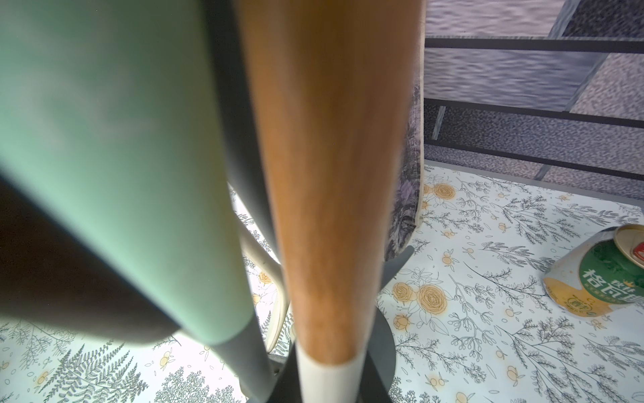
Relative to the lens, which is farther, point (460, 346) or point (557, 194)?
point (557, 194)

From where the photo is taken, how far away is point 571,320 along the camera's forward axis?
0.293 m

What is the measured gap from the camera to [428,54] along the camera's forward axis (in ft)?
1.306

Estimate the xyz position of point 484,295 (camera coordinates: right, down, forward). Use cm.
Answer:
(22.9, 12.3, 32.3)

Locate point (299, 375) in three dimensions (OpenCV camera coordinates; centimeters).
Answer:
(-0.8, 4.6, 6.5)

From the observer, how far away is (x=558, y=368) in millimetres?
266

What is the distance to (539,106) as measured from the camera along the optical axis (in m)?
0.383

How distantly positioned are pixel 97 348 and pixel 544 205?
2.508 ft

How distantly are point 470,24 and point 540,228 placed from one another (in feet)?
1.075

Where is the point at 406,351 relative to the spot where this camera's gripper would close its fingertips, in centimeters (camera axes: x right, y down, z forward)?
(10.5, 12.9, 19.9)

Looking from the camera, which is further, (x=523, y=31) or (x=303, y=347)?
(x=523, y=31)

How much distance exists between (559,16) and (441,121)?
0.195 m

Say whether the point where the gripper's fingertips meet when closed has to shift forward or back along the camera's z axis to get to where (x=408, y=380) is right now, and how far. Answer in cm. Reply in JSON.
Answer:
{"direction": "forward", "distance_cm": 18.0}

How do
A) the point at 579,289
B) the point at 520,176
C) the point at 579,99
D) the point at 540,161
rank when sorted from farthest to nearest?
the point at 520,176 > the point at 540,161 > the point at 579,99 > the point at 579,289

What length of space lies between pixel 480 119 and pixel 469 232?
210 mm

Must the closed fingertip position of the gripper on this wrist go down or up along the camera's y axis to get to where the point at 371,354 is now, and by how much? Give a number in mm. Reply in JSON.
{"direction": "down", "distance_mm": 131}

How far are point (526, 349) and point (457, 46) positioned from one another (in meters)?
0.425

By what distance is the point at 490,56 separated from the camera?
0.366 meters

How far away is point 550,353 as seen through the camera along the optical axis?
276 mm

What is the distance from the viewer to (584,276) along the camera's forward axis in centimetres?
25.9

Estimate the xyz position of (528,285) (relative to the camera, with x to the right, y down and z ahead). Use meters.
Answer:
(0.294, 0.110, 0.325)

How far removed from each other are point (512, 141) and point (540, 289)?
0.260 metres

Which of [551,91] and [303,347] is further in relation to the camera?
[551,91]

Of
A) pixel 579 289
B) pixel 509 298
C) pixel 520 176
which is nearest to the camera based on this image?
pixel 579 289

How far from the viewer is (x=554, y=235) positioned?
36.6 cm

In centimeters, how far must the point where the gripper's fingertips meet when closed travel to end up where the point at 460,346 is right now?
28.8

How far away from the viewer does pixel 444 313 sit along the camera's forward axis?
12.43 inches
